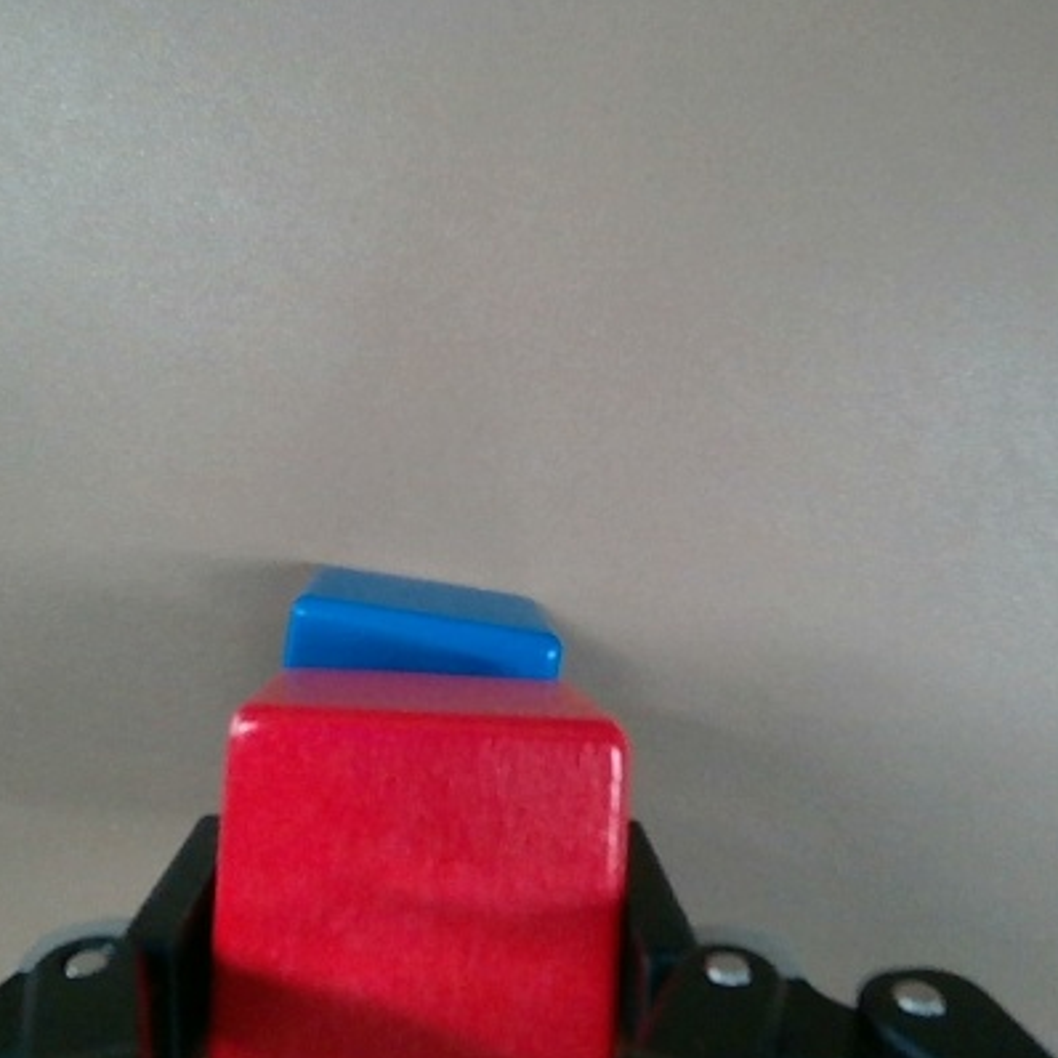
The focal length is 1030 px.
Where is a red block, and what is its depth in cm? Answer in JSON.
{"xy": [423, 883], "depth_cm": 12.3}
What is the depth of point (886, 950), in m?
0.245
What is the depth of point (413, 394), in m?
0.227
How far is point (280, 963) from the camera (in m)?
0.121
